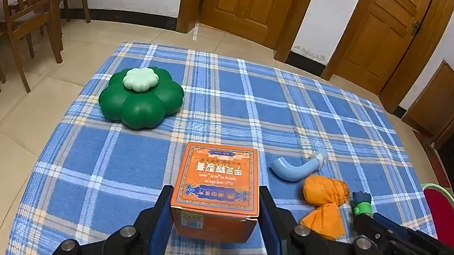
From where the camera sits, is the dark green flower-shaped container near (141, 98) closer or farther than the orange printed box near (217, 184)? farther
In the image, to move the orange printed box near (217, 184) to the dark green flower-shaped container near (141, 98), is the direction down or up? up
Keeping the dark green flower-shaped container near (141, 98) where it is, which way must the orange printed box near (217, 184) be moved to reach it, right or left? left
